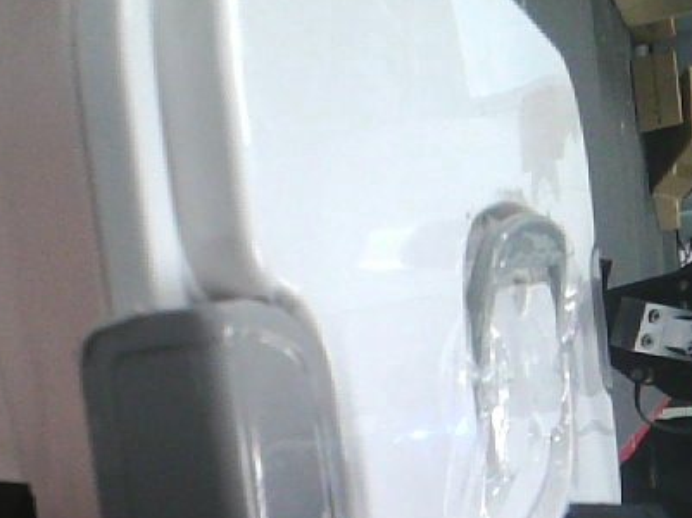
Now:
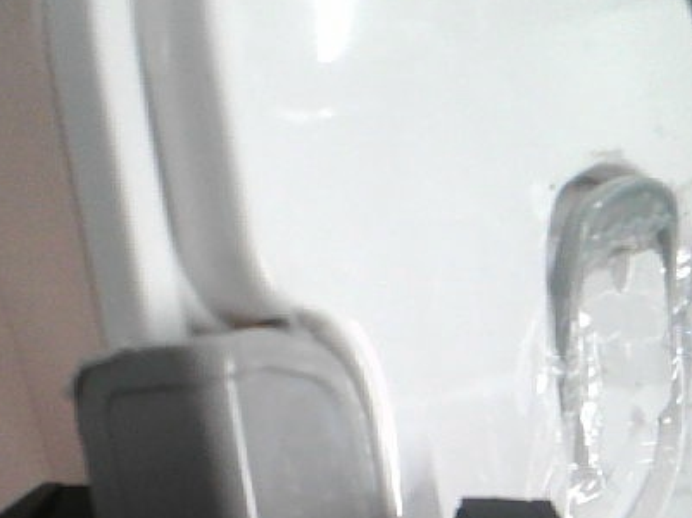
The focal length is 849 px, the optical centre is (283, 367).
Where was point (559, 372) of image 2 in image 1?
[475, 376]
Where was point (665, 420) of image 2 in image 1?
[555, 438]
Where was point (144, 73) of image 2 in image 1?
[157, 45]
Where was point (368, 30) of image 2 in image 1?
[338, 41]
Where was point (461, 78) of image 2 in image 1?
[409, 98]
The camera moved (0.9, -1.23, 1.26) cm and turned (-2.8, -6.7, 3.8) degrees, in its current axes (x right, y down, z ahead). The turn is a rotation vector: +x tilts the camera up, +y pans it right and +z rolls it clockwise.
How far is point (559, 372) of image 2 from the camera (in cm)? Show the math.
Same point in image 1: (475, 376)
Lens distortion: small
With the camera's turn undone = (475, 376) rotated by (2.8, 6.7, -3.8) degrees = (582, 317)
Disparity in y = 317 - 372 = -55 px
Pixels from centre = 317 - 367 = -50 px
Depth = (focal length * move down - pixels from centre * move ahead) / disparity = (849 * (-1.23) - (-50) * 1.26) / (-55) = (-1044.27 - (-63)) / (-55) = -981.27 / (-55) = 17.8 cm
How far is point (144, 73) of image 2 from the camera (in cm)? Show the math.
Same point in image 1: (157, 45)
Lens distortion: small
With the camera's turn undone = (157, 45) rotated by (2.8, 6.7, -3.8) degrees = (233, 7)
Disparity in x = 233 - 144 = 89 px
Pixels from centre = 233 - 283 = -50 px
Depth = (focal length * move right - pixels from centre * move ahead) / disparity = (849 * 0.9 - (-50) * 1.26) / 89 = (764.1 - (-63)) / 89 = 827.1 / 89 = 9.3 cm
